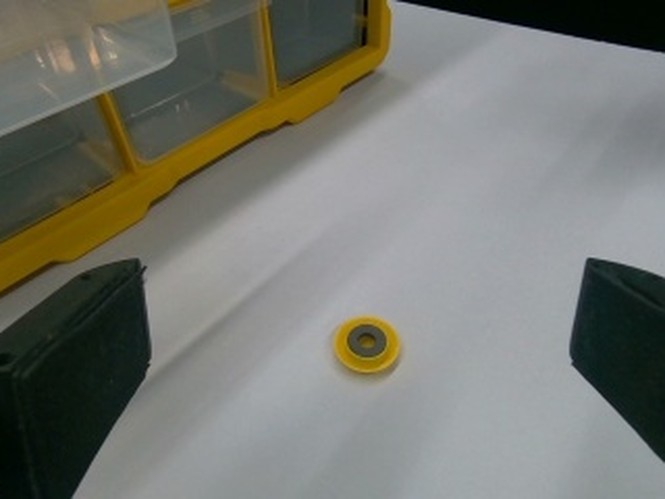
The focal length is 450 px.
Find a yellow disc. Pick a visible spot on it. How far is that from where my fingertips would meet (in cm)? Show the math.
Where the fingertips would meet: pixel (348, 279), depth ~ 11.4 cm
Yellow disc: pixel (366, 337), depth ~ 20.8 cm
Forward = object depth - fingertip depth = 20.8 - 11.4 = 9.4 cm
Right of the fingertips ~ 1.6 cm
Down from the fingertips ~ 3.3 cm
Straight-line distance = sqrt(forward**2 + right**2 + down**2) = sqrt(9.4**2 + 1.6**2 + 3.3**2) = 10.1 cm
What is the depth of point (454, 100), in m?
0.367
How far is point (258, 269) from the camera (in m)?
0.248
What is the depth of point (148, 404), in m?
0.195
